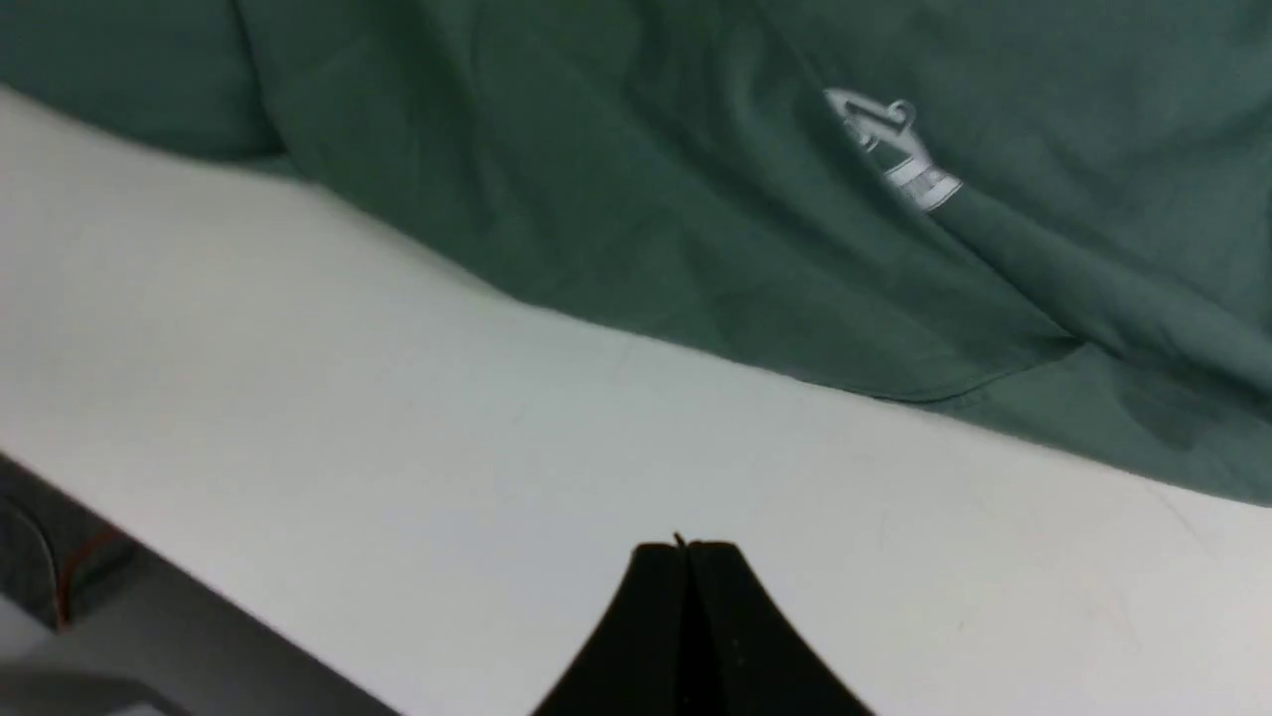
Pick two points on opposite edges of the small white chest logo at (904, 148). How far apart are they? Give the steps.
True size ≈ 4.6 cm
Edge pixels: (859, 94), (946, 199)
Apparent size = √((946 - 859)² + (199 - 94)²) = 136 px
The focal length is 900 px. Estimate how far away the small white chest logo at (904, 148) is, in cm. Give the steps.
Distance = focal length × true size / apparent size = 900 × 4.6 / 136 = 30.4 cm
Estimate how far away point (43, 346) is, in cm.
36.0
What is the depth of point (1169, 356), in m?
0.292
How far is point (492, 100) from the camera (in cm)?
32.7
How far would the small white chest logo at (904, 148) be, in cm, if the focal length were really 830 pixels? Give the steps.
Distance = focal length × true size / apparent size = 830 × 4.6 / 136 = 28.1 cm
